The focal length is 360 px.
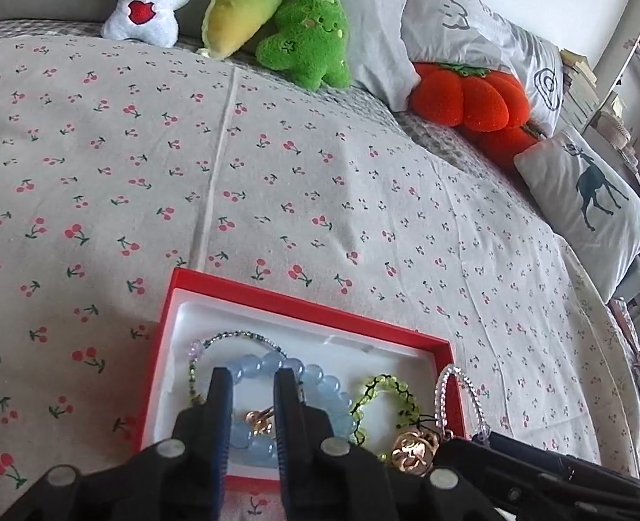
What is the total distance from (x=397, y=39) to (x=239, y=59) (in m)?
0.350

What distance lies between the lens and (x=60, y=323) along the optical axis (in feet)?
0.504

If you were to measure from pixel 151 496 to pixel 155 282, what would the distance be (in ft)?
0.543

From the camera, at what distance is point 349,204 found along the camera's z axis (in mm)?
333

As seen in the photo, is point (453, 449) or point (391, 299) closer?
point (453, 449)

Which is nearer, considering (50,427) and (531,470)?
(531,470)

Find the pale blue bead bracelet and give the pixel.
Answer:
(321, 384)

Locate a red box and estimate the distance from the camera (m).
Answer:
[303, 320], 0.191 m

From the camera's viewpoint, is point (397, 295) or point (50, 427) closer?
point (50, 427)

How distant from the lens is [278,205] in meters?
0.302

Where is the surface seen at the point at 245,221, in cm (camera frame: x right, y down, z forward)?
(-5.7, -3.1, 27.0)

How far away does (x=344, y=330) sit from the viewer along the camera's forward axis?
0.201 meters

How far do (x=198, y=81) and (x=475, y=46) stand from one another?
2.524 ft

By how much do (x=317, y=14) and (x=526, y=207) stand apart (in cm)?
56.3

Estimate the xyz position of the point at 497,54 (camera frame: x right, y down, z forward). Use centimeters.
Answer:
(50.3, -55.2, 76.0)

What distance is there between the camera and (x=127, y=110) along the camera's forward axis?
0.269 metres

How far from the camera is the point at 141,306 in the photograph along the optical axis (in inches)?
7.37

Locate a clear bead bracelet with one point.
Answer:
[457, 384]

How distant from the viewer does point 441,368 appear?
0.219 meters

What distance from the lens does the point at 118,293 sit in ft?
0.601
